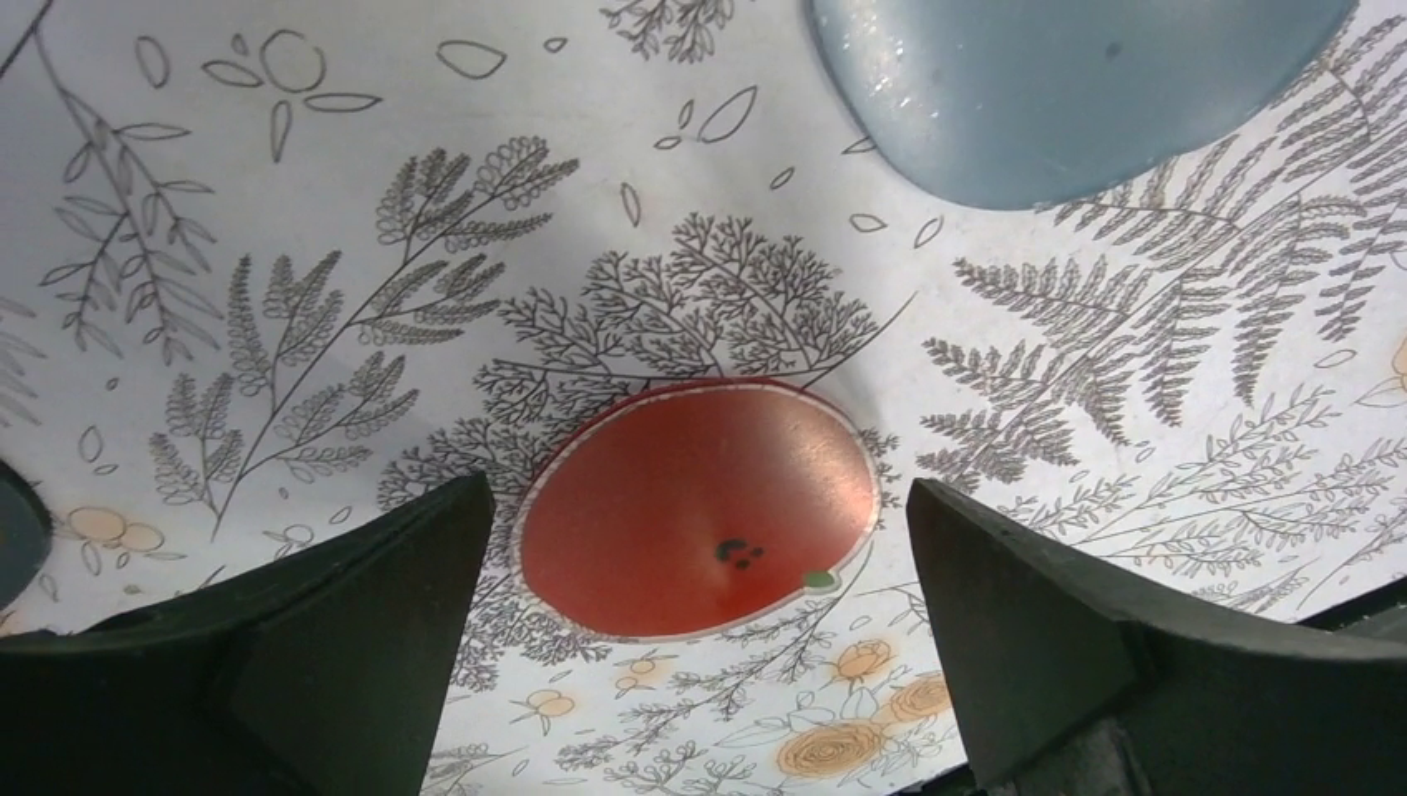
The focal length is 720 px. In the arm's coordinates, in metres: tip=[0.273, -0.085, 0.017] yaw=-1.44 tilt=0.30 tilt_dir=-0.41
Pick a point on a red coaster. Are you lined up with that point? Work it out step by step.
Red coaster: pixel (697, 506)
Going straight down, the gripper lands at: (693, 480)
Gap right in the picture ≈ 0.001 m
Gap up in the picture ≈ -0.007 m
Picture right, in the arm's axes = (cos(yaw), sin(yaw)) = (cos(-1.44), sin(-1.44)) = (0.130, -0.991)
Picture up, in the arm's axes = (-sin(yaw), cos(yaw)) = (0.991, 0.130)
Move = gap right · picture right + gap up · picture up = 0.001 · (0.130, -0.991) + (-0.007) · (0.991, 0.130) = (-0.007, -0.002) m
New position = tip + move = (0.273, -0.085) + (-0.007, -0.002) = (0.266, -0.087) m
Length of the move = √((-0.007)² + (-0.002)²) = 0.007 m
Lined up (within 0.02 m)? 0.007 < 0.02, so yes
